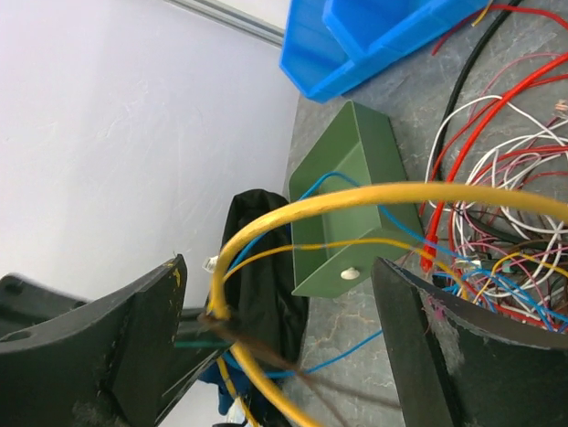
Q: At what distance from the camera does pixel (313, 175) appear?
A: 22.5 in
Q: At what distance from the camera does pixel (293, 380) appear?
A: 22.0 in
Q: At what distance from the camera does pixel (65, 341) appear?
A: 2.7 in
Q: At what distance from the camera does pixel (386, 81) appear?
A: 19.1 in
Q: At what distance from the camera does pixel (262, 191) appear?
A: 24.4 in
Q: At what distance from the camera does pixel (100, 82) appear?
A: 27.2 in
